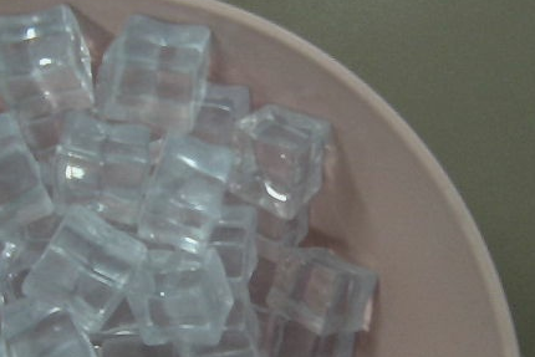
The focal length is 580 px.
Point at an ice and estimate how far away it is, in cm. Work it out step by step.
Position in the image: (154, 66)
Opposite edges: (101, 66), (204, 85)
Size in the image = sqrt((204 - 101)^2 + (85 - 66)^2) = 105 px
True size: about 2.9 cm
Depth = focal length * true size / size in the image = 580 * 2.9 / 105 = 16.0 cm
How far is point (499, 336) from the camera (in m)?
0.13
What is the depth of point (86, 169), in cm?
15.9
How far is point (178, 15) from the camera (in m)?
0.15
